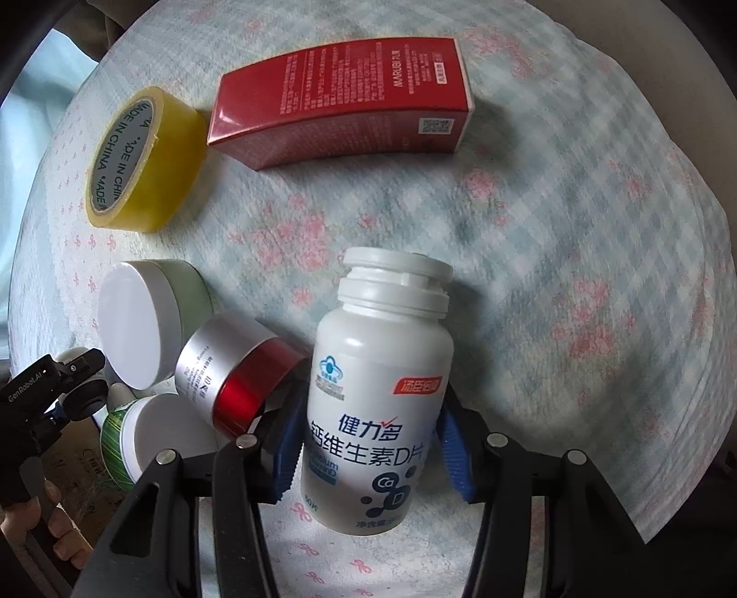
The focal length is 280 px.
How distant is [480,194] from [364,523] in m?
0.149

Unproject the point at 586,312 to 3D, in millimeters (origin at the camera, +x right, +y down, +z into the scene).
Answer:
(111, -1, 112)

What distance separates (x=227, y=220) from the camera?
5.55 inches

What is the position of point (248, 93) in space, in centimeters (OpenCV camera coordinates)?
(-4.9, -9.1, 8.1)

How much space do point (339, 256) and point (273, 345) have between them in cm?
5.2

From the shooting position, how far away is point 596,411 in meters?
0.114

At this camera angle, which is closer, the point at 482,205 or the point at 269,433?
the point at 269,433

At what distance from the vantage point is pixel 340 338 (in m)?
0.085

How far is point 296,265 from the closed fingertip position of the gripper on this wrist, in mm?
73

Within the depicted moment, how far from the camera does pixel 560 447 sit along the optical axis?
4.73 inches

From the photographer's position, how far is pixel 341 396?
83 mm

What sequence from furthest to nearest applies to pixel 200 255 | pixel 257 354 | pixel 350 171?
pixel 200 255 → pixel 350 171 → pixel 257 354

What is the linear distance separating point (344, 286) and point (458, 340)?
0.207 feet

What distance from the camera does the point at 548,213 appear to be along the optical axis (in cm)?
11.1

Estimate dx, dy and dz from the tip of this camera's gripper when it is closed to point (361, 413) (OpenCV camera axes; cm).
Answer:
(-0.3, -0.7, -4.8)

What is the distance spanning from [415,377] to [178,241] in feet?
0.551

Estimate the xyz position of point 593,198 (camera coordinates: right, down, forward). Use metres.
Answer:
(0.120, -0.062, 0.105)

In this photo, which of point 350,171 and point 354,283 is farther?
point 350,171

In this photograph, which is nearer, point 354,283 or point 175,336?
point 354,283

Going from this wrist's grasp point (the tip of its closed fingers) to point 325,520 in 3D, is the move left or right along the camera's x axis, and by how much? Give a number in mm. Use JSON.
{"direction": "left", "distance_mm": 18}

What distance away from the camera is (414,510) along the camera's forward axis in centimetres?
13.9

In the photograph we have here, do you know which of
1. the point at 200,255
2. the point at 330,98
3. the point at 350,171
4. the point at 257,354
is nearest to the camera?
the point at 330,98

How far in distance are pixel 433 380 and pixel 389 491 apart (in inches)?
1.69

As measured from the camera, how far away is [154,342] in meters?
0.103

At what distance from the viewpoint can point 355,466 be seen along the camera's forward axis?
3.24 inches

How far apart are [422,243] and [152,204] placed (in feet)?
0.512

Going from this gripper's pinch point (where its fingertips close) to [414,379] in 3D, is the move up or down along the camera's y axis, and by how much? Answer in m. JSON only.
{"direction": "up", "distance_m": 0.017}
